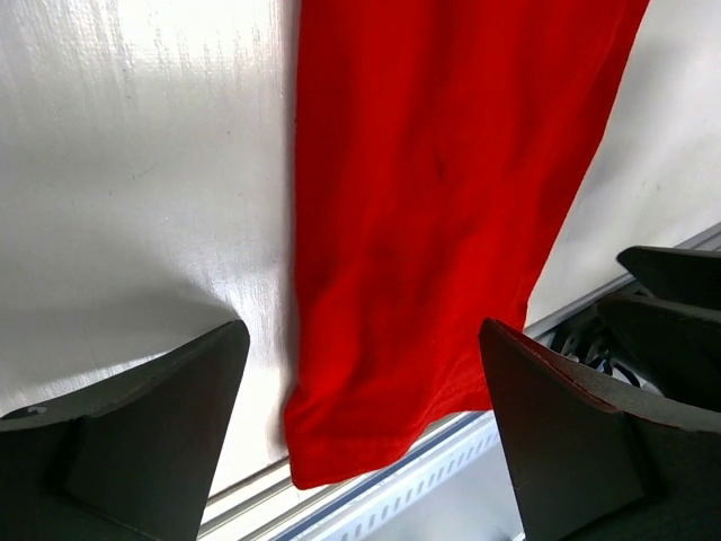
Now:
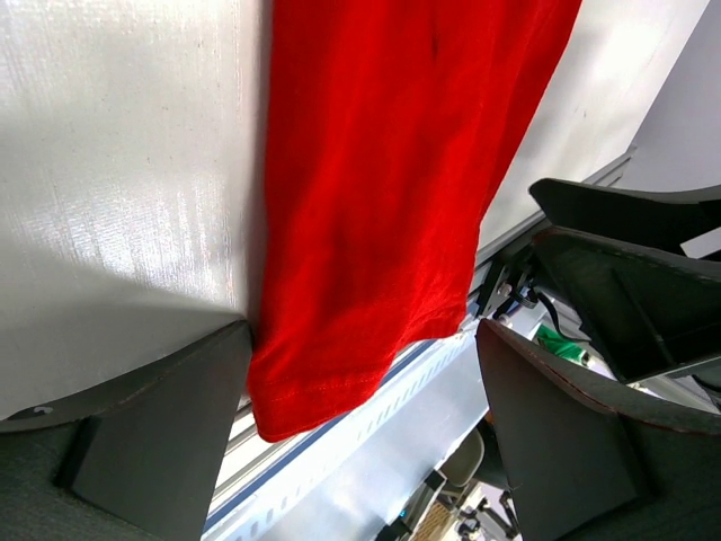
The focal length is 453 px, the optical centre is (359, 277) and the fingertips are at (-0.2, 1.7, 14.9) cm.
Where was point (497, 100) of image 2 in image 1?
[518, 198]
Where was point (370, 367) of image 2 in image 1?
[394, 434]
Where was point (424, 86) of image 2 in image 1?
[432, 199]
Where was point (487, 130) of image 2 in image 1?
[511, 223]
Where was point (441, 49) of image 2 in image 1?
[446, 171]
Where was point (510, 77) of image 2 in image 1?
[530, 177]
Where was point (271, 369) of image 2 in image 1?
[304, 423]
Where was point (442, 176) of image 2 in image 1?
[457, 269]
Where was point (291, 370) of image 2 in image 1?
[321, 426]
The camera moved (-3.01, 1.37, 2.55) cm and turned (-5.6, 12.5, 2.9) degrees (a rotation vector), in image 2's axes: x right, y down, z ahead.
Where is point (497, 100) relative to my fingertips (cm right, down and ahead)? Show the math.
In image 1: (518, 198)
Lens distortion: small
Without the rotation = (518, 198) rotated by (5.6, -12.5, -2.9) degrees = (410, 151)
Parallax in x = 410 − 497 = -87 px
Pixels from centre = 410 − 359 = 51 px
Depth = (focal length × move right − pixels from centre × move ahead) ÷ parallax = (453 × (-3.01) − 51 × 2.55) ÷ (-87) = (-1363.53 − 130.05) ÷ (-87) = -1493.58 ÷ (-87) = 17.2 cm
Right of the camera = (x − centre x) × depth ÷ focal length = (497 − 359) × 17.2 ÷ 453 = 5.2 cm
Down from the camera = (y − centre y) × depth ÷ focal length = (100 − 277) × 17.2 ÷ 453 = -6.7 cm
Offset = (right, down, depth) − fingertips = (5.2, -6.7, 17.2) − (-0.2, 1.7, 14.9) = (5.4, -8.4, 2.3) cm
Between the fingers? no
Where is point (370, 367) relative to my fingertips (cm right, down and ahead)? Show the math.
In image 1: (394, 434)
Lens distortion: small
Without the rotation = (394, 434) rotated by (5.6, -12.5, -2.9) degrees = (302, 387)
Parallax in x = 302 − 370 = -68 px
Pixels from centre = 302 − 359 = -57 px
Depth = (focal length × move right − pixels from centre × move ahead) ÷ parallax = (453 × (-3.01) − (-57) × 2.55) ÷ (-68) = (-1363.53 − (-145.35)) ÷ (-68) = -1218.18 ÷ (-68) = 17.9 cm
Right of the camera = (x − centre x) × depth ÷ focal length = (370 − 359) × 17.9 ÷ 453 = 0.4 cm
Down from the camera = (y − centre y) × depth ÷ focal length = (367 − 277) × 17.9 ÷ 453 = 3.6 cm
Offset = (right, down, depth) − fingertips = (0.4, 3.6, 17.9) − (-0.2, 1.7, 14.9) = (0.6, 1.9, 3.0) cm
Between the fingers? no
